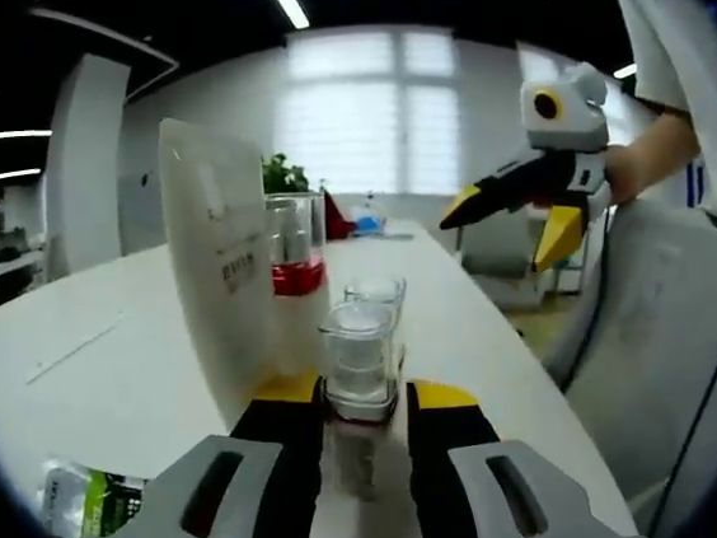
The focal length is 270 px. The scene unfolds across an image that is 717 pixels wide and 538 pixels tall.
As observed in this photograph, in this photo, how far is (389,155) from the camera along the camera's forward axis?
2234 mm

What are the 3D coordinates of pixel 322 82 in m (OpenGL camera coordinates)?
(-0.355, 1.758, -2.089)

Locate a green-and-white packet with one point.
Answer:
(85, 500)

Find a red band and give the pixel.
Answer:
(296, 279)

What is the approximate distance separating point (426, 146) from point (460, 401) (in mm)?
2454

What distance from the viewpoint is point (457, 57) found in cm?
189.7

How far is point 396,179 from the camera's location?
228.4 cm

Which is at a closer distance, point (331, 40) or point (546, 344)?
point (546, 344)

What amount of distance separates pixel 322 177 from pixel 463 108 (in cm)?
148.3

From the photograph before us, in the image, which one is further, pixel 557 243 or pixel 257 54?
pixel 257 54

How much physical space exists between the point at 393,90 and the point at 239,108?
153.9 centimetres

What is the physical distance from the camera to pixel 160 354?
24.9cm

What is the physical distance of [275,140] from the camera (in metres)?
2.261

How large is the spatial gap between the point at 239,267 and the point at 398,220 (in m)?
1.701

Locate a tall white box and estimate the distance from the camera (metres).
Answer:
[216, 274], 0.074 metres

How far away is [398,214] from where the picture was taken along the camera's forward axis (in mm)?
2358

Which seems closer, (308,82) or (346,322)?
(346,322)

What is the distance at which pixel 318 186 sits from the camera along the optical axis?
2.349 metres

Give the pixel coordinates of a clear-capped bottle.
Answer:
[360,370]

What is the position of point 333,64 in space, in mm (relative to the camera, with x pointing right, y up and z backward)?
(-252, 1952, -2031)

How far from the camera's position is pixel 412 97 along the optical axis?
2.068 m
